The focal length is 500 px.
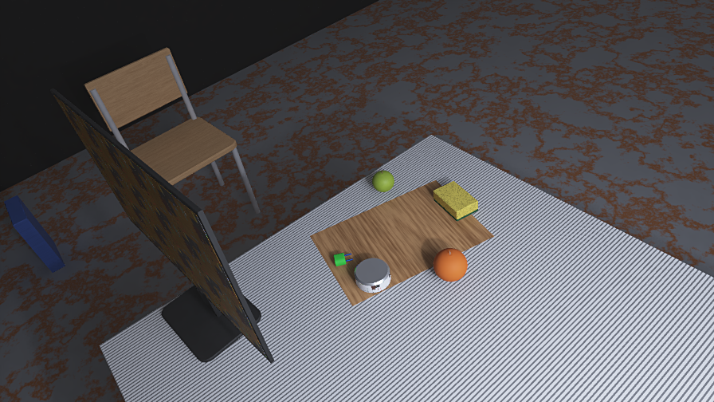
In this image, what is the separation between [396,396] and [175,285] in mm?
1713

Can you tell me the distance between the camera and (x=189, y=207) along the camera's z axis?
27.24 inches

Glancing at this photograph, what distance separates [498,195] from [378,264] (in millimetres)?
411

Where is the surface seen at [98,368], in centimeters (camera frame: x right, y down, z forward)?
(-109.3, 70.9, 212.2)

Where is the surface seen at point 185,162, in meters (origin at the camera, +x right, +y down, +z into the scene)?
(-0.808, -0.182, 2.361)

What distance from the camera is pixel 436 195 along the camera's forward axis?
4.460 ft

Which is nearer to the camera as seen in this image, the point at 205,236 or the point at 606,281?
the point at 205,236

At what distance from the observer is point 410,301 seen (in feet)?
3.769

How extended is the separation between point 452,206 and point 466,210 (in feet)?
0.125

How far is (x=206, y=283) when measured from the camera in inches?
37.42

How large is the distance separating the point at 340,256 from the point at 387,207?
22.3 cm

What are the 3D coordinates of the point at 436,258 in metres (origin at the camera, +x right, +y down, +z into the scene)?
(0.182, 0.133, 1.154)

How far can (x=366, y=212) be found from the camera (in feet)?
4.561

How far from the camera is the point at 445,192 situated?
4.435 feet

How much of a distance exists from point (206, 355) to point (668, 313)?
0.982m

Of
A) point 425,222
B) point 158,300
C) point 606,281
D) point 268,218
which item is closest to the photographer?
point 606,281

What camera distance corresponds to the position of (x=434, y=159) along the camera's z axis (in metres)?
1.524

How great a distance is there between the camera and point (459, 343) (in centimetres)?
105.1

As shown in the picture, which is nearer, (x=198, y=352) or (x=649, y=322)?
(x=649, y=322)

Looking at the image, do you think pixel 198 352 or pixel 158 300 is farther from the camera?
pixel 158 300

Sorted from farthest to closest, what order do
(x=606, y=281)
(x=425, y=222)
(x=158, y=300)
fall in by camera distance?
(x=158, y=300)
(x=425, y=222)
(x=606, y=281)

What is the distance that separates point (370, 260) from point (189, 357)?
1.531ft

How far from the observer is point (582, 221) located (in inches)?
49.30
